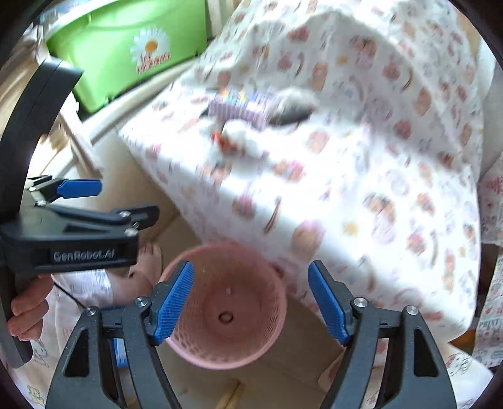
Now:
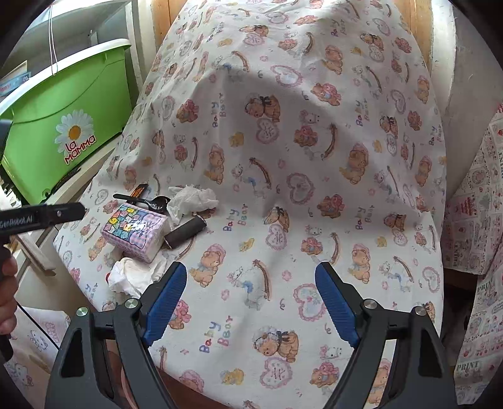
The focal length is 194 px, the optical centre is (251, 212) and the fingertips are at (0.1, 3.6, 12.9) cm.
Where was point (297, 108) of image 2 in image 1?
[388, 51]
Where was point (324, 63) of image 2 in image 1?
[404, 30]
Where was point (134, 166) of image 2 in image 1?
[230, 70]
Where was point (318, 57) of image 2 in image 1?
[400, 25]
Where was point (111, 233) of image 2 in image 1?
[223, 103]
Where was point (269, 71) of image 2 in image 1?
[368, 24]
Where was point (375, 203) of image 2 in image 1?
[433, 137]
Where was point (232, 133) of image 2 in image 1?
[338, 55]
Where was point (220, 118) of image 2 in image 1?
[329, 43]
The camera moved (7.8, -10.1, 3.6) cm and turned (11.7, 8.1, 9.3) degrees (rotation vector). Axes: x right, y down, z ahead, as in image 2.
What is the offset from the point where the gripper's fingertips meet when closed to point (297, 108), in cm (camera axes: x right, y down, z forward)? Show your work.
Match in image 1: (388, 51)
Lens distortion: too large to triangulate
Estimated depth ≈ 16.4 cm
Right of the camera ≈ 4.5 cm
Down from the camera ≈ -10.1 cm
From the fingertips = (right, down, depth) − fingertips = (4.5, -10.1, 16.4) − (0.1, 3.6, 12.9) = (4.4, -13.7, 3.5) cm
Between the fingers? no
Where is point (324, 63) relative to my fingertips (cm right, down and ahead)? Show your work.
Match in image 1: (404, 30)
Lens distortion: too large to triangulate
Estimated depth ≈ 15.7 cm
Right of the camera ≈ 8.2 cm
Down from the camera ≈ -16.7 cm
From the fingertips = (right, down, depth) − fingertips = (8.2, -16.7, 15.7) − (0.1, 3.6, 12.9) = (8.1, -20.3, 2.8) cm
Between the fingers? no
